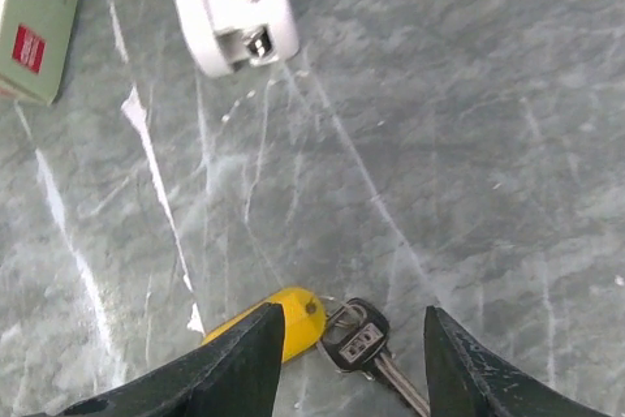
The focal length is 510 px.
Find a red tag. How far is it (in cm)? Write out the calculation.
Pixel: (29, 46)
Endpoints: (24, 66), (32, 32)
Size in pixels = √((32 - 24)² + (66 - 32)²) = 35 px
Physical size ≈ 1.2 cm
Depth = focal length × physical size / size in pixels = 510 × 1.2 / 35 = 17.5 cm
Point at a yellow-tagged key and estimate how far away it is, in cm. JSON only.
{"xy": [304, 310], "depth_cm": 17.3}
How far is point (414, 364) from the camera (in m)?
0.177
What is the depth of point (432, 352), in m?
0.128
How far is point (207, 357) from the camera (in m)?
0.098
